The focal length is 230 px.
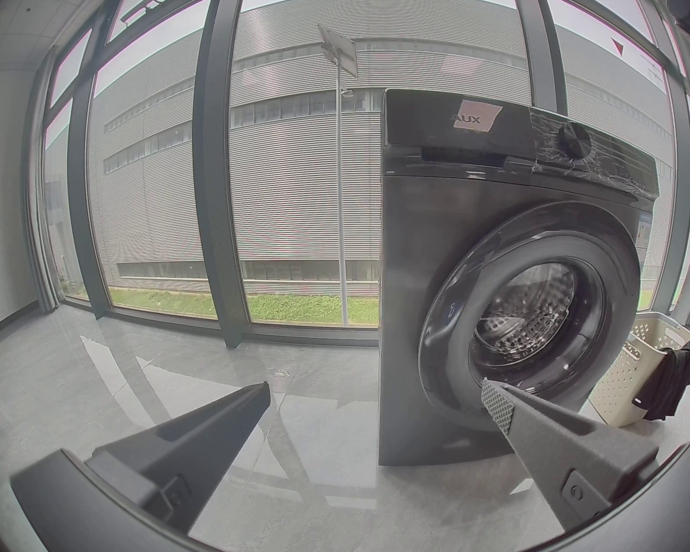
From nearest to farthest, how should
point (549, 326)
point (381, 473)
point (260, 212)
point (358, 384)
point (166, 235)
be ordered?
point (549, 326) → point (381, 473) → point (358, 384) → point (260, 212) → point (166, 235)

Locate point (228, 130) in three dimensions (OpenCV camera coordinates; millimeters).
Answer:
(-555, -661, 886)

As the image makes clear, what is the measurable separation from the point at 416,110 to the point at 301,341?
1070 mm

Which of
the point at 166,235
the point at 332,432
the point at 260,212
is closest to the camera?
the point at 332,432

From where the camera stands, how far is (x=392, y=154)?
0.872 feet

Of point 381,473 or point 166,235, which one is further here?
point 166,235

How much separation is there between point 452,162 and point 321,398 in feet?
2.737

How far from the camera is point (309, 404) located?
75.8 cm

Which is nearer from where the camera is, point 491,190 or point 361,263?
point 491,190

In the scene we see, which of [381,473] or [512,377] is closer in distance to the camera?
[512,377]

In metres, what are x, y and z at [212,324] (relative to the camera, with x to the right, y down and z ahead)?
(-0.768, 0.281, 1.219)

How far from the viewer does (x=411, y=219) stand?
11.43 inches

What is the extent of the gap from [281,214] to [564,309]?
3.442 ft

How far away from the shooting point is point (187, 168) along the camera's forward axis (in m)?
0.974

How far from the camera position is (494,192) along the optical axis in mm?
257

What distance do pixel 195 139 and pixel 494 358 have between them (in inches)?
50.24

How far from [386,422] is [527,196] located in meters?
0.495

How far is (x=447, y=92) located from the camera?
23.0cm

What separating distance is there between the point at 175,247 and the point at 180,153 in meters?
0.508

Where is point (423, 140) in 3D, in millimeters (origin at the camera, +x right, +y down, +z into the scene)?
(95, -170, 246)

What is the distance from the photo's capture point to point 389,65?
0.707 meters

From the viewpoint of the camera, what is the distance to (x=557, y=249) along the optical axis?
0.810 ft

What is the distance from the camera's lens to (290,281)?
109.8 cm
